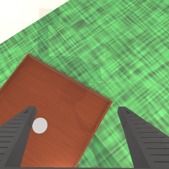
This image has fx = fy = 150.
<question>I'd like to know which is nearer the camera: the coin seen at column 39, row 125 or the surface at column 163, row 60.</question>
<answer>the coin seen at column 39, row 125</answer>
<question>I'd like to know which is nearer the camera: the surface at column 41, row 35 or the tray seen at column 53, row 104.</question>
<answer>the tray seen at column 53, row 104</answer>
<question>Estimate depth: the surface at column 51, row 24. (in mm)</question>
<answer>286 millimetres</answer>
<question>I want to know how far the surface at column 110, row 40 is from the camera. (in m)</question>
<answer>0.270 metres</answer>
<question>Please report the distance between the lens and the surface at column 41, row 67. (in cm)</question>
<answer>25.4 centimetres</answer>
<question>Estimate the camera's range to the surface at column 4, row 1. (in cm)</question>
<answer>55.2 centimetres</answer>
